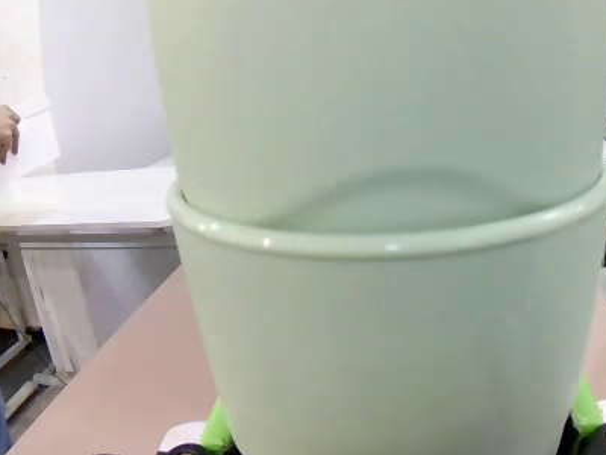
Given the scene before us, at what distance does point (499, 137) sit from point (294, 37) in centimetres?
2.8

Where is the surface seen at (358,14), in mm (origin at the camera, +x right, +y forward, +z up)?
(6, 59, 24)

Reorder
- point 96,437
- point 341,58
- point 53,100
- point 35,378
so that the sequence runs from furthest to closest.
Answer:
point 35,378
point 53,100
point 96,437
point 341,58

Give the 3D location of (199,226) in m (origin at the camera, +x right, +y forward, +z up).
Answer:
(-0.015, 0.078, 0.000)

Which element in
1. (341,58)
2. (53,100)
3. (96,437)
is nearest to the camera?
(341,58)

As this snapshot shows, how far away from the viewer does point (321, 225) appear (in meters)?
0.069

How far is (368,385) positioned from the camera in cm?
7.6

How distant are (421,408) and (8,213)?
5.044 ft

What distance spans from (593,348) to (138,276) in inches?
90.02

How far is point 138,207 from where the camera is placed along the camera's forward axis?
4.267 ft

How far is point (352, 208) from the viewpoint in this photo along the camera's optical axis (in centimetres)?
6.8

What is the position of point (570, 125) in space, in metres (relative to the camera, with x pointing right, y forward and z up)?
(0.036, 0.067, 0.014)

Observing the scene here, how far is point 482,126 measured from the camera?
0.207 ft

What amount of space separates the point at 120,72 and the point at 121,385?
2120mm

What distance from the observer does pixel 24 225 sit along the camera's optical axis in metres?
1.241

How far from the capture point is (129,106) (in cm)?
244.5

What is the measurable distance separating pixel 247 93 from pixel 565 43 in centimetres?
4.2

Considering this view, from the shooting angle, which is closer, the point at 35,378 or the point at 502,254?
the point at 502,254

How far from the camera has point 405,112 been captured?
0.062 metres

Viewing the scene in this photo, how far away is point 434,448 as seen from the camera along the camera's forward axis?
0.080 meters

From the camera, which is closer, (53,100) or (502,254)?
(502,254)

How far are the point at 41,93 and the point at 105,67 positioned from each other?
47.7 centimetres

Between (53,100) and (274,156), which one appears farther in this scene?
(53,100)
